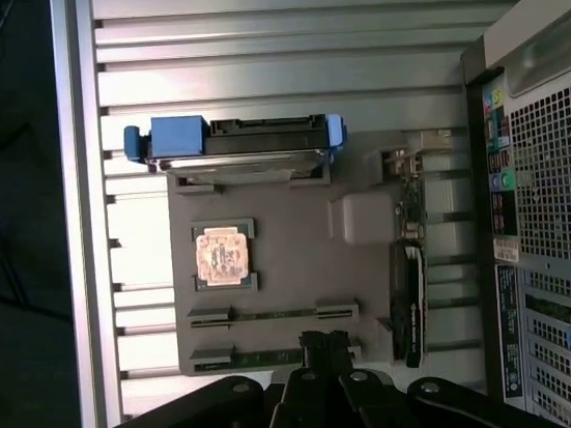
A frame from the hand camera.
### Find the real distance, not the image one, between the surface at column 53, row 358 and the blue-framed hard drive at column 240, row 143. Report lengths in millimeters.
1269 mm

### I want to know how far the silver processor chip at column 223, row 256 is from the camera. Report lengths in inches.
13.7 in

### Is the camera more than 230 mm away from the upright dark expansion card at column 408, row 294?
yep

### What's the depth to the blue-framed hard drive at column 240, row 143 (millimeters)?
216 mm

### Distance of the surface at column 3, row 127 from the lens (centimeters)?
119.2 cm

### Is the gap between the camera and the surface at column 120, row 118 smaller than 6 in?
nope

